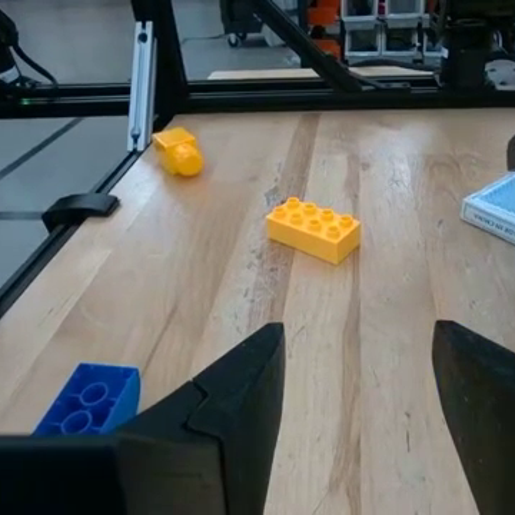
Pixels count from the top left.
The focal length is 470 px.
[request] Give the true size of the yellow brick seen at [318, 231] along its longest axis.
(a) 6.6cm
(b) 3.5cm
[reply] (a)
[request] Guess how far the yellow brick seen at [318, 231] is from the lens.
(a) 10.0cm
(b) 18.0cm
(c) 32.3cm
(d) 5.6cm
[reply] (c)
